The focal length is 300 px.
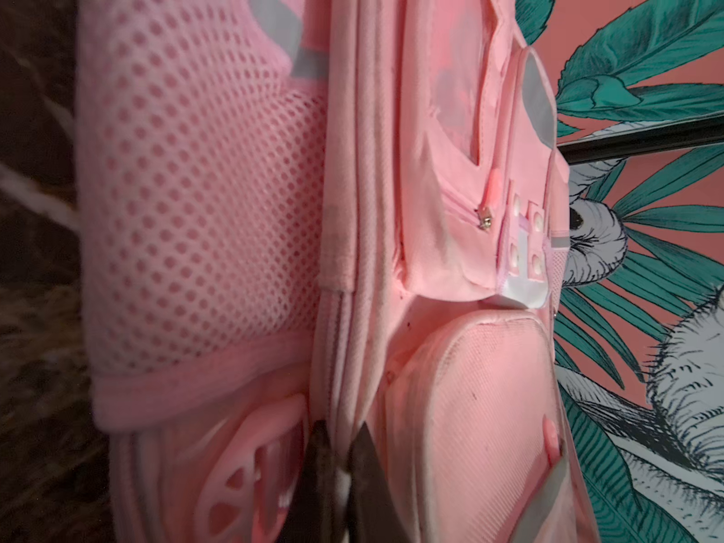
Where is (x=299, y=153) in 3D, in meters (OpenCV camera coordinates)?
(-0.016, -0.029, 0.077)

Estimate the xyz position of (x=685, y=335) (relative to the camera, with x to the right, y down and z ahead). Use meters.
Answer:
(0.501, 0.093, 0.518)

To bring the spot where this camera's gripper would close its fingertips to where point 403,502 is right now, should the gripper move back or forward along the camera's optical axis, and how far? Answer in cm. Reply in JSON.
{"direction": "forward", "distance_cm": 2.0}

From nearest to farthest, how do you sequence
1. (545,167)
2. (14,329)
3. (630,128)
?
1. (14,329)
2. (545,167)
3. (630,128)

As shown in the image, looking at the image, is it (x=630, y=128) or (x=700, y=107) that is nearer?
(x=700, y=107)

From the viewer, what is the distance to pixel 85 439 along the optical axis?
68mm

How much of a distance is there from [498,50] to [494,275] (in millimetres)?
107

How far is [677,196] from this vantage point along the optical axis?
526 millimetres

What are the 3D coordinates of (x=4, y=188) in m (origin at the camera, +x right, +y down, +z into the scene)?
(-0.072, -0.016, 0.055)

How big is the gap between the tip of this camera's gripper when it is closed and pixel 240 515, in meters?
0.031

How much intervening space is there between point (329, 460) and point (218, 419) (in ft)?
0.098

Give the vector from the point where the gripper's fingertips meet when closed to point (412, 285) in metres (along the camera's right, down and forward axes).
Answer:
(0.024, -0.044, 0.008)

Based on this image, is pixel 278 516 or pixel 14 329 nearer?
pixel 14 329

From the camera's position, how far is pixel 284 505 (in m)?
0.083

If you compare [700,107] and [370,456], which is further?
[700,107]

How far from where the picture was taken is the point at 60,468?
2.56 inches

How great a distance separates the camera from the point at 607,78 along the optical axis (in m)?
0.406

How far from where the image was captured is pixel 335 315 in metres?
0.082

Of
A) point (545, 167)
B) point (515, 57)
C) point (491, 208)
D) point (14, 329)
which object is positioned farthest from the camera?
point (545, 167)

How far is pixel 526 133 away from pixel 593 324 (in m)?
0.529

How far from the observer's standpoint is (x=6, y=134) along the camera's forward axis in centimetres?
5.5

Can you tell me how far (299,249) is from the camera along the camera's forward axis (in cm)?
8.3

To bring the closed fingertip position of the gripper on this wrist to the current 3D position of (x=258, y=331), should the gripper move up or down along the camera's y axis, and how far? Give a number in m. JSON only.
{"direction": "up", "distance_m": 0.033}

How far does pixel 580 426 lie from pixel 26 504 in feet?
2.409

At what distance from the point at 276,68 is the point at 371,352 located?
0.071 m

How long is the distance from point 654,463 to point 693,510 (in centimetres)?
6.2

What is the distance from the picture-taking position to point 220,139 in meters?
0.061
